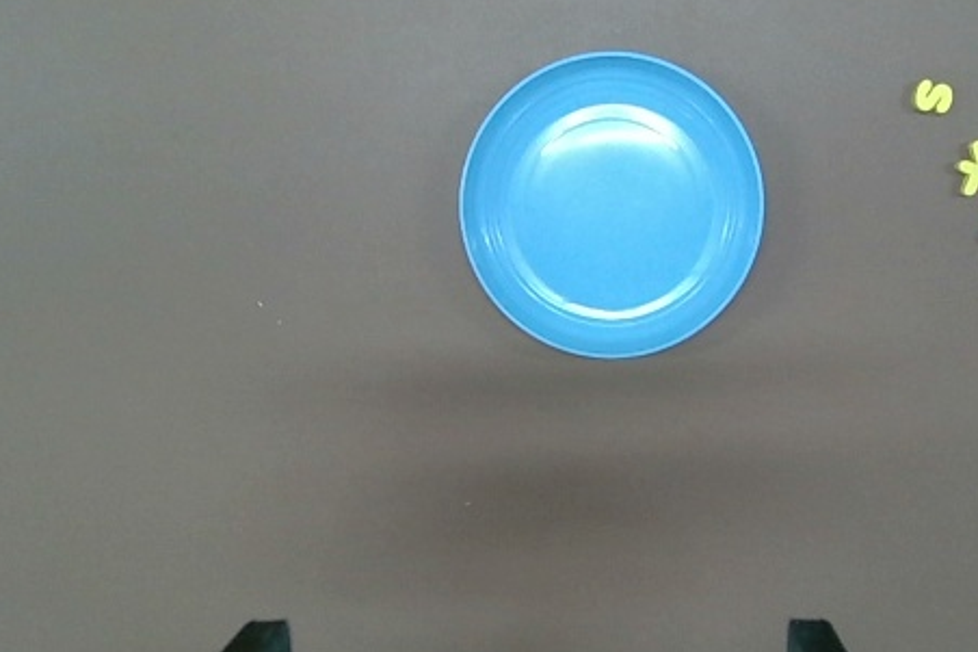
Input: Before I do anything, I need to know how wide the blue plate near <611, 198> is. No need to be exact.
Output: Approximately 195 mm
Input: Say the depth of the blue plate near <611, 198>. No need to be exact.
Output: Approximately 559 mm
